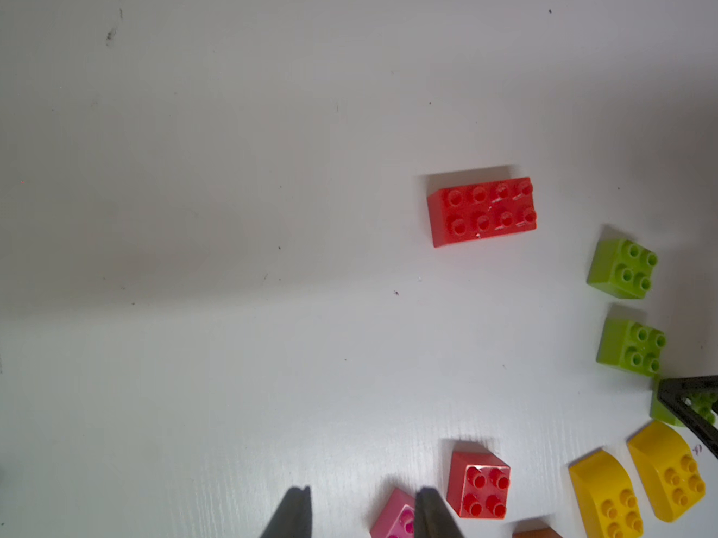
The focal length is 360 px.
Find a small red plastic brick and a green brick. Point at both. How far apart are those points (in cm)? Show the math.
Small red plastic brick: at (486, 210), depth: about 22.7 cm
Green brick: at (623, 262), depth: about 24.9 cm
Gap across the image: about 10.5 cm
Depth gap = 24.9 - 22.7 = 2.2 cm
Distance = sqrt(gap across the image^2 + depth gap^2) = sqrt(10.5^2 + 2.2^2) = 10.7 cm
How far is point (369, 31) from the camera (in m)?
0.229
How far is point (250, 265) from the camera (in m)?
0.215
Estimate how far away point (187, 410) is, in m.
0.208
